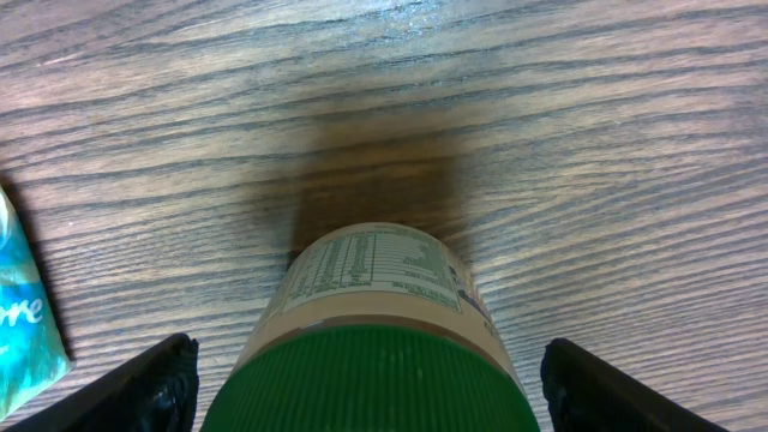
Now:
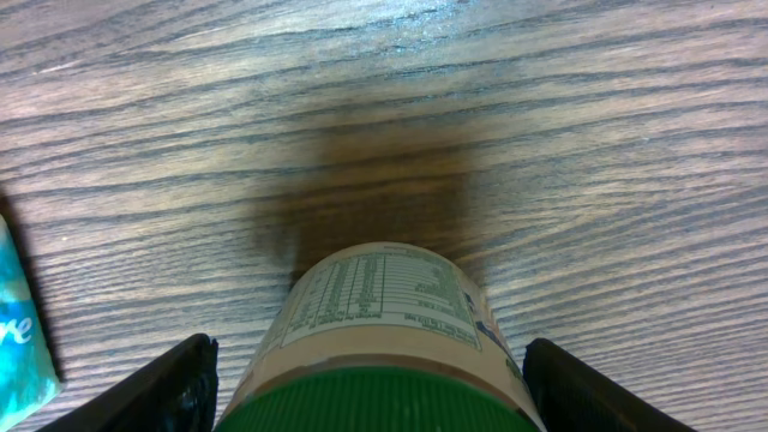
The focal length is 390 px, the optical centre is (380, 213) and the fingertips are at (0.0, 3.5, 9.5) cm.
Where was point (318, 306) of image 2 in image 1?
[314, 278]
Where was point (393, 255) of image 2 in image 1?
[382, 233]
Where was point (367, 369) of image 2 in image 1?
[358, 326]
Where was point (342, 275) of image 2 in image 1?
[336, 251]
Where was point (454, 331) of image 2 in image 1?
[437, 297]
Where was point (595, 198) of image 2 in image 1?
[572, 179]
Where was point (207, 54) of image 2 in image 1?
[204, 45]
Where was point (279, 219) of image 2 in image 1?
[275, 202]
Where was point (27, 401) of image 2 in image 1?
[40, 377]
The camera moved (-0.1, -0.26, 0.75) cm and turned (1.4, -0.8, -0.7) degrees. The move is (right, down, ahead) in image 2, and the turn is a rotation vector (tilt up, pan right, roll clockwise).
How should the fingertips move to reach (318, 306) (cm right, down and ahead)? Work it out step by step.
Same point in image 1: (314, 278)
Lens distortion: small
Without the rotation = (314, 278) rotated by (-1.4, 0.8, 0.7) degrees = (318, 287)
Parallax in y = 287 - 306 = -19 px
Pixels from centre = 287 - 213 = 74 px
Depth = (focal length * move down - pixels from centre * move ahead) / parallax = (390 * (-0.26) - 74 * 0.75) / (-19) = (-101.4 - 55.5) / (-19) = -156.9 / (-19) = 8.3 cm
Right of the camera = (x - centre x) * depth / focal length = (318 - 380) * 8.3 / 390 = -1.3 cm
Down from the camera = (y - centre y) * depth / focal length = (306 - 213) * 8.3 / 390 = 2.0 cm
Offset = (right, down, depth) - fingertips = (-1.3, 2.0, 8.3) - (0.0, 3.5, 9.5) = (-1.3, -1.5, -1.2) cm
Would the fingertips close on that exact spot? no
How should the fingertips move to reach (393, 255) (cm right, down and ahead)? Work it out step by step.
Same point in image 1: (382, 233)
Lens distortion: small
Without the rotation = (382, 233) rotated by (-1.4, 0.8, 0.7) degrees = (387, 243)
Parallax in y = 243 - 255 = -12 px
Pixels from centre = 243 - 213 = 30 px
Depth = (focal length * move down - pixels from centre * move ahead) / parallax = (390 * (-0.26) - 30 * 0.75) / (-12) = (-101.4 - 22.5) / (-12) = -123.9 / (-12) = 10.3 cm
Right of the camera = (x - centre x) * depth / focal length = (393 - 380) * 10.3 / 390 = 0.3 cm
Down from the camera = (y - centre y) * depth / focal length = (255 - 213) * 10.3 / 390 = 1.1 cm
Offset = (right, down, depth) - fingertips = (0.3, 1.1, 10.3) - (0.0, 3.5, 9.5) = (0.3, -2.4, 0.8) cm
Would the fingertips close on that exact spot? no
